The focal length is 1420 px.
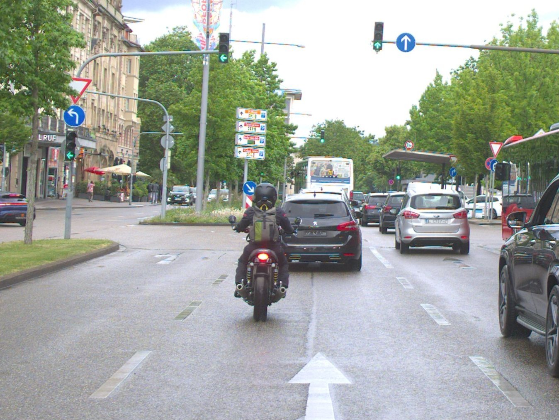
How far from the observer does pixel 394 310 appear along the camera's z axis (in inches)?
720

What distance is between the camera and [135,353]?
44.1 feet

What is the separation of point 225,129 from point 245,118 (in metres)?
1.11

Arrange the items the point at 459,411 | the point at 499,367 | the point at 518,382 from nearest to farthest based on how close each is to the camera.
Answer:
the point at 459,411 < the point at 518,382 < the point at 499,367

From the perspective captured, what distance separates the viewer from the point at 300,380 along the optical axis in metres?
11.6

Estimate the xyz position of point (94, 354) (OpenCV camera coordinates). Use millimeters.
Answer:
(-1716, 1327, 13207)

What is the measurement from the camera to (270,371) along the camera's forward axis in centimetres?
1215

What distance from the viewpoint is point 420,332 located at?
15426 mm

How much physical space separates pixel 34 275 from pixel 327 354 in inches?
396

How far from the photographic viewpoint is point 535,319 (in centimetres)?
1406

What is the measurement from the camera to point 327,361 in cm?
1291

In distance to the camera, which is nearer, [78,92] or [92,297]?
[92,297]

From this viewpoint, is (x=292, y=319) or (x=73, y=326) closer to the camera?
(x=73, y=326)

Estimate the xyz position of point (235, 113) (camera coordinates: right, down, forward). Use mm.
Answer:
(-1995, -4353, 64755)

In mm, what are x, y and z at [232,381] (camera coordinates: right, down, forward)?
(-382, 1380, 11544)

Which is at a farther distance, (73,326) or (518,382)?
(73,326)

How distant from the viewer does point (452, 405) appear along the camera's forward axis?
10.3 meters

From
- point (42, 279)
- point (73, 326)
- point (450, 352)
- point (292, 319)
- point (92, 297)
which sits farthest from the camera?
point (42, 279)

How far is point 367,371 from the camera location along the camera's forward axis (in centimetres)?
1229

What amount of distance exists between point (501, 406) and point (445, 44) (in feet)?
105

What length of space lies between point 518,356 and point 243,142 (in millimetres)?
52136

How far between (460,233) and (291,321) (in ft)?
57.7

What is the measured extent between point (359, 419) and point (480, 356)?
12.3 feet
